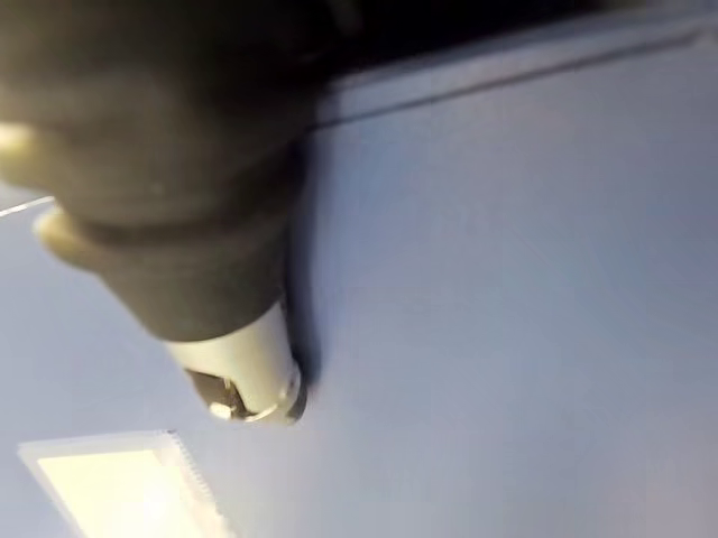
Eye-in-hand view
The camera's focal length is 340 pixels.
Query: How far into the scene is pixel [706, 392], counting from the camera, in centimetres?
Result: Roughly 7.7 cm
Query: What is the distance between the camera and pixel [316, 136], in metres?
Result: Roughly 0.068 m
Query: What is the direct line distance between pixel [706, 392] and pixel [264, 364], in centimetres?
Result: Roughly 10.3 cm
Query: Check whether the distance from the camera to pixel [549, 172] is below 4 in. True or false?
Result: True
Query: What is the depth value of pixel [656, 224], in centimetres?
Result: Roughly 7.1 cm
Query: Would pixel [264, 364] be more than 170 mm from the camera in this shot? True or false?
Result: False
